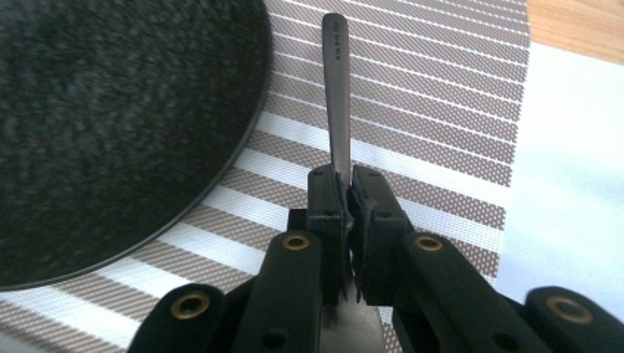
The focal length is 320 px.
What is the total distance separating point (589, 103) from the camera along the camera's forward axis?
175 mm

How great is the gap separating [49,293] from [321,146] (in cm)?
13.9

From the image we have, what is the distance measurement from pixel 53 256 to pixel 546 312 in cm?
15.8

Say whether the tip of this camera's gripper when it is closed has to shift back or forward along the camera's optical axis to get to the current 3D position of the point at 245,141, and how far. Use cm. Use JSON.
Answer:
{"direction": "forward", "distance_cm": 2.6}

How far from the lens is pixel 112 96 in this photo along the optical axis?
16.0 cm

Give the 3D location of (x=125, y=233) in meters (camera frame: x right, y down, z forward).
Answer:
(-0.074, 0.023, 0.127)

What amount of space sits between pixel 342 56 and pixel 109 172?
0.12 metres

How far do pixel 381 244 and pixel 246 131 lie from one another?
3.37 inches

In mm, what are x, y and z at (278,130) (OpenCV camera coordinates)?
(-17, -24, 165)

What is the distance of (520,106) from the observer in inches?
6.81

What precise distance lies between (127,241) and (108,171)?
42mm

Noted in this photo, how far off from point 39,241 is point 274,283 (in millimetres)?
128

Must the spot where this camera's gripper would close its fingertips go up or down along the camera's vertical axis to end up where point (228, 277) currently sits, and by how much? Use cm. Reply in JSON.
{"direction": "down", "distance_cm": 3.9}

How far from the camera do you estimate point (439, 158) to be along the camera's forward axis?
0.16m

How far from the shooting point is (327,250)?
7.7cm

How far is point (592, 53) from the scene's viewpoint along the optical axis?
7.46 inches

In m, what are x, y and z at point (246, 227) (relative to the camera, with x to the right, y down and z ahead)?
(-0.030, 0.024, 0.149)

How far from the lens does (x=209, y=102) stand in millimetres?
154

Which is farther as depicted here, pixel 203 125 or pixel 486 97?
pixel 486 97

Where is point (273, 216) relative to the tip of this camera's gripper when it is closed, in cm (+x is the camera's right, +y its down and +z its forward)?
(-2.7, 1.3, 3.9)

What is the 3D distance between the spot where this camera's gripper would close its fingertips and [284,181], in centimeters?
5.0

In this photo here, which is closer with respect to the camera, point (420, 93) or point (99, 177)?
point (99, 177)

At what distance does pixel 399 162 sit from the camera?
0.529 feet

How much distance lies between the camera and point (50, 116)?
0.16 meters
